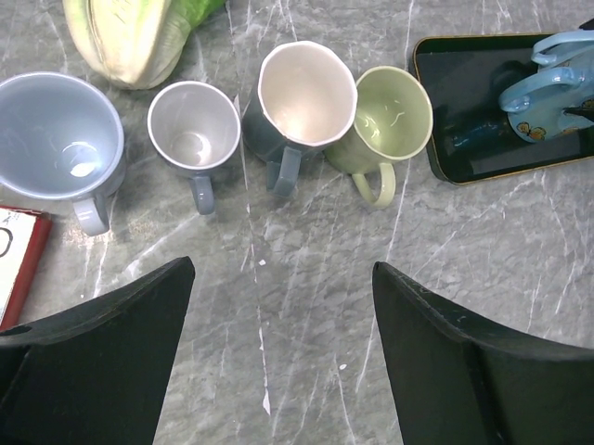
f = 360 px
1. Determine whether the red-edged card at pixel (19, 260) is within 0.2 m of the end-effector fingertips. (yes/no)
No
